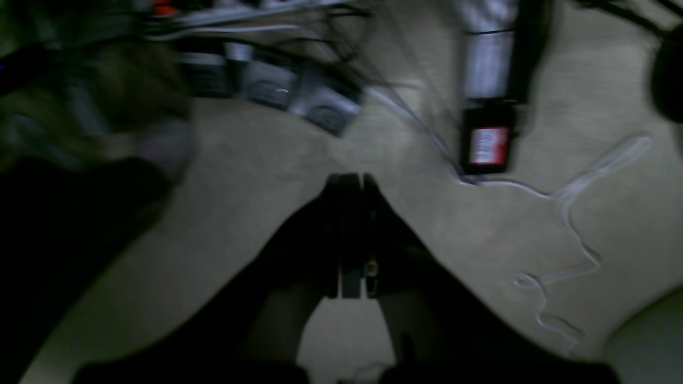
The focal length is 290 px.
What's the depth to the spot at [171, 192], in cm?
Roughly 80.2 centimetres.
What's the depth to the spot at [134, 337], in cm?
Roughly 123.0 centimetres.
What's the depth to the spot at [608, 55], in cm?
Roughly 53.7 centimetres.
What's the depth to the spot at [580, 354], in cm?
Roughly 102.2 centimetres.
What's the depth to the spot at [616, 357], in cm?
Roughly 92.3 centimetres.
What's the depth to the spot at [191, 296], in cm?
Roughly 105.3 centimetres.
